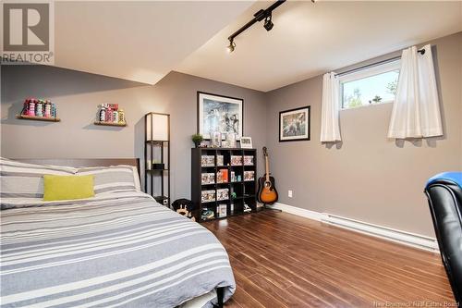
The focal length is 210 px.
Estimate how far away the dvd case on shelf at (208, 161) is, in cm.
353.7
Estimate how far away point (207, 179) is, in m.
3.51
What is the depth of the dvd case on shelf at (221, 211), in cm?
363.5
